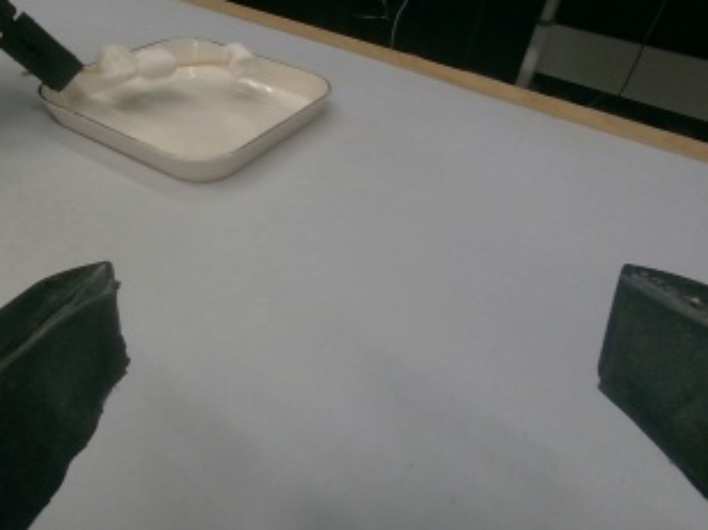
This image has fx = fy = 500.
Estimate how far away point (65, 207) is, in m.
0.249
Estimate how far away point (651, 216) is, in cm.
28.5
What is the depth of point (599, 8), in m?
1.433
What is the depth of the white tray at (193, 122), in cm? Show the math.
Physical size: about 14.4 cm
Edges: (88, 136), (321, 108)
Apparent size = sqrt((321 - 88)^2 + (136 - 108)^2) = 235 px
Distance = focal length * physical size / apparent size = 500 * 14.4 / 235 = 30.6 cm
